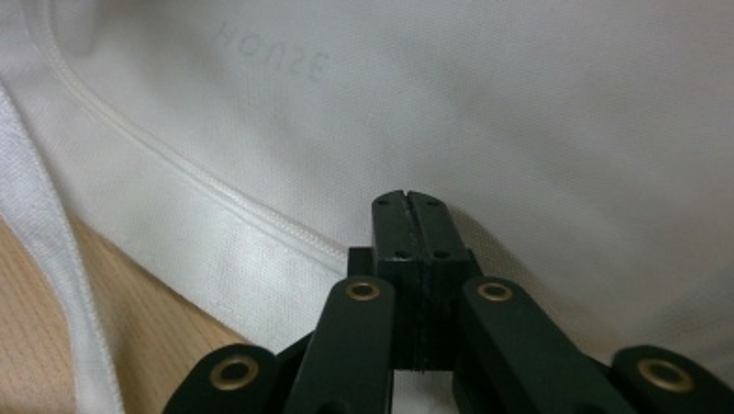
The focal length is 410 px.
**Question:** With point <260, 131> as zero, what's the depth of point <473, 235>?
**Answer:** Depth difference is -2.4 cm.

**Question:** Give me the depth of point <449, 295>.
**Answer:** Depth: 7.8 cm.

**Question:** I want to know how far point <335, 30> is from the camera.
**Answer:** Somewhere near 13.5 cm.

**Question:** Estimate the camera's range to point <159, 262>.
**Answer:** Looks like 14.5 cm.

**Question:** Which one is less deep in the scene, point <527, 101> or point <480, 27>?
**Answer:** The closer one is point <527, 101>.

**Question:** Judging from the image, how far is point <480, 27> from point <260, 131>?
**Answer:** Close to 8.4 cm.

